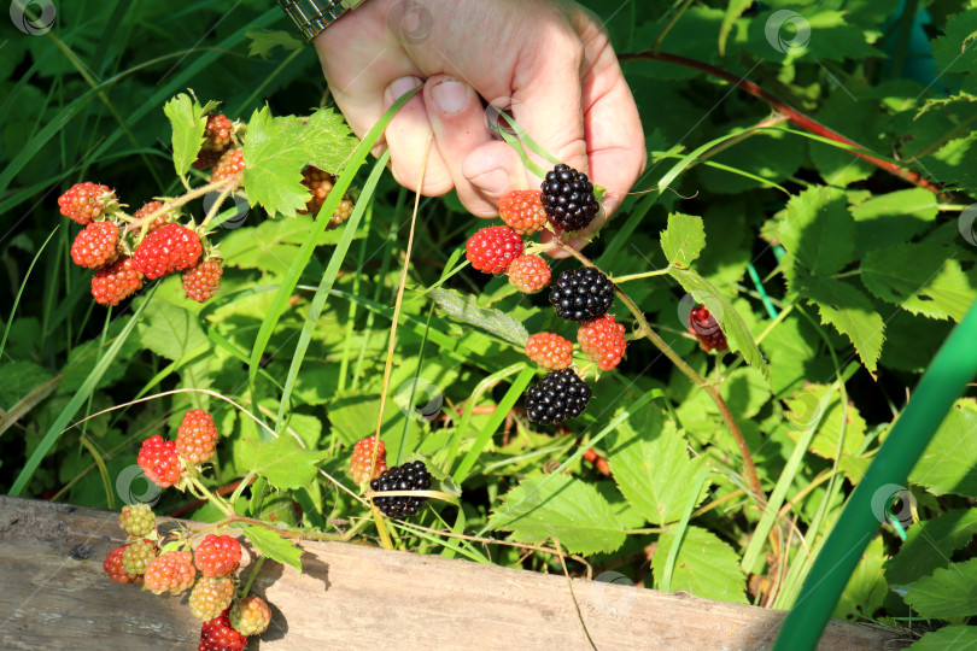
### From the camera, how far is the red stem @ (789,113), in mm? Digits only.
391

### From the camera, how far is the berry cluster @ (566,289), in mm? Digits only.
300

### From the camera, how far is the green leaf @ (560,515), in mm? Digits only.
350

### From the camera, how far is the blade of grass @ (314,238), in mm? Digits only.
309

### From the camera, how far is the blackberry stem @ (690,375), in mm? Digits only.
329

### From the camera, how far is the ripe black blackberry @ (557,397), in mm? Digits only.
314

